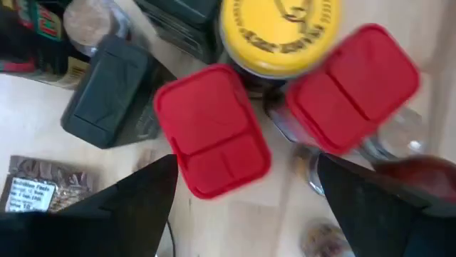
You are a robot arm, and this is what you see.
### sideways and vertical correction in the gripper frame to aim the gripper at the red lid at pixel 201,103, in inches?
0.9 in to the left; 1.0 in up.

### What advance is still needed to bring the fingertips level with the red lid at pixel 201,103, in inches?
0.9 in.

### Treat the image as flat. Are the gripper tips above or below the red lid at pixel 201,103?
Below.

